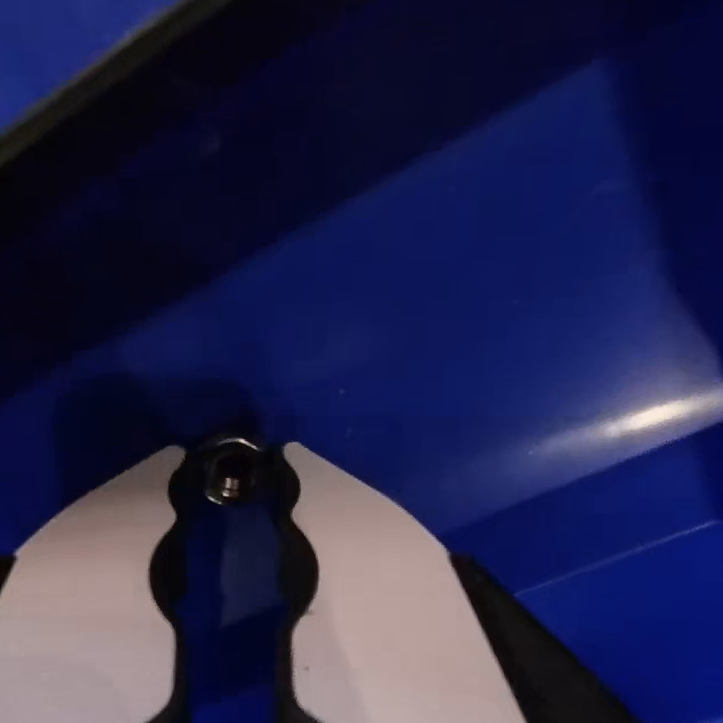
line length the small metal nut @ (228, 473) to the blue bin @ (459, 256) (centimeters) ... 6.6
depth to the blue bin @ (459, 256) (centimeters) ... 13.7
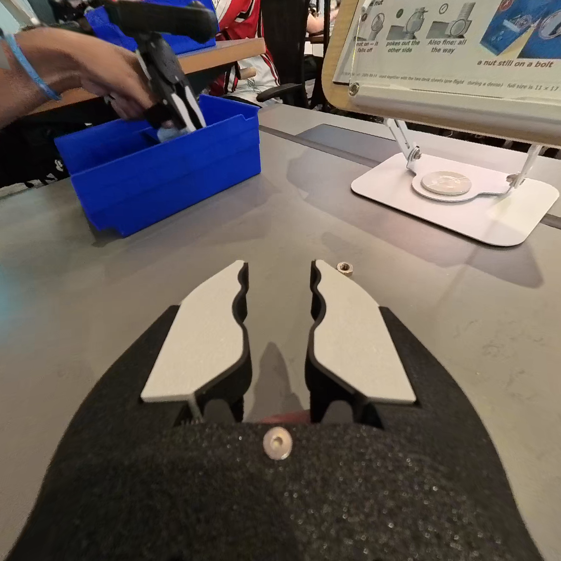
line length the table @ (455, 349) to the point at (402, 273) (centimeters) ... 8.8
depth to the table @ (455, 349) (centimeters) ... 19.6
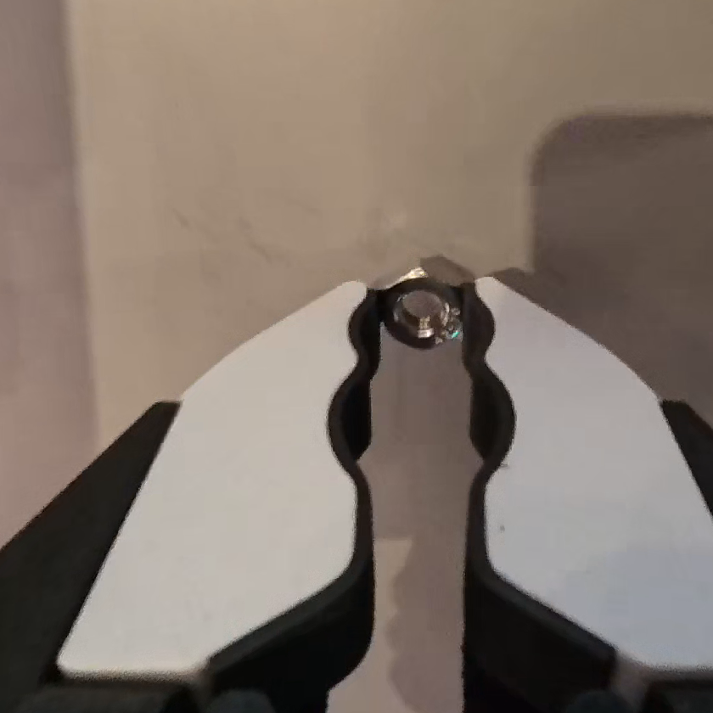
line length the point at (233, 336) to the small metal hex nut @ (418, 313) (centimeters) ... 4.9
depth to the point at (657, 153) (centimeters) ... 13.3
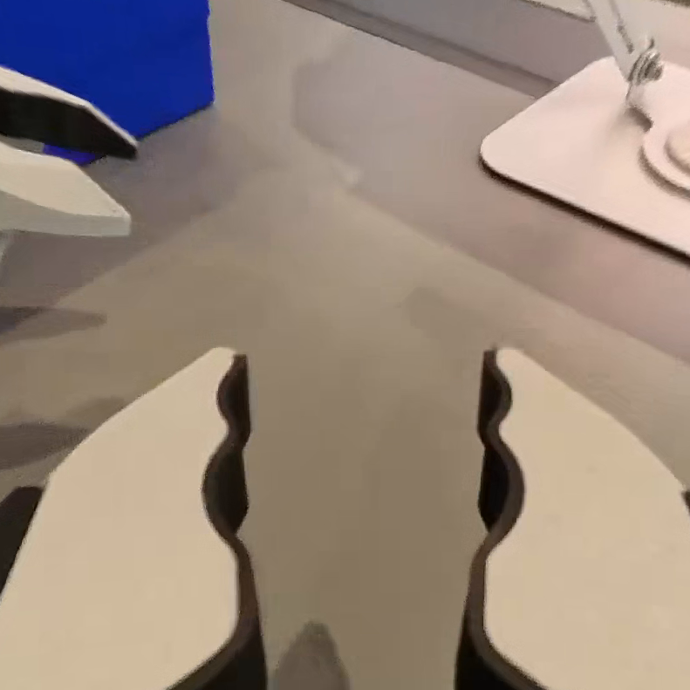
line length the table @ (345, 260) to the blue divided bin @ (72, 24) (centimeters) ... 17.8
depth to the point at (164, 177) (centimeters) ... 40.8
